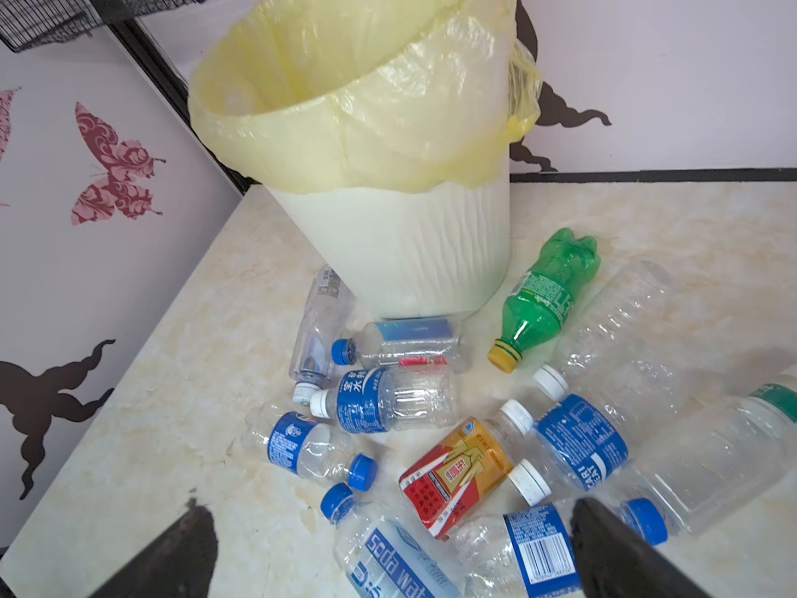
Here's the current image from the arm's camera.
> Which way, left or right, should the green-white label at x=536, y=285 be dragged across the image to reach the yellow bag at x=380, y=94?
left
> In image coordinates, must the green-white label move up or down to reach the yellow bag at x=380, y=94?
up
> versus the green-white label, is the yellow bag at x=380, y=94 farther or closer in camera depth?
closer
